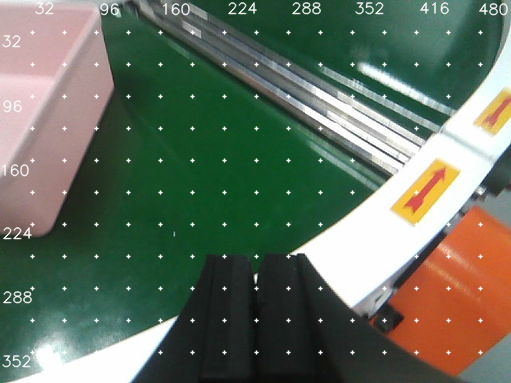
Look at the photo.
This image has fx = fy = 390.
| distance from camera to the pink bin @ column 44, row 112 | 33.1 cm |
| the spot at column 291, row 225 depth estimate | 37.4 cm |
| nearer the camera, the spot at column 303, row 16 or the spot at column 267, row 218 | The spot at column 267, row 218 |
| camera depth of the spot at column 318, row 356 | 7.2 cm |
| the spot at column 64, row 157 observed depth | 37.7 cm |
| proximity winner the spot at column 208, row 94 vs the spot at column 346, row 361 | The spot at column 346, row 361 |
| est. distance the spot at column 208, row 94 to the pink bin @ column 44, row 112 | 19.7 cm |
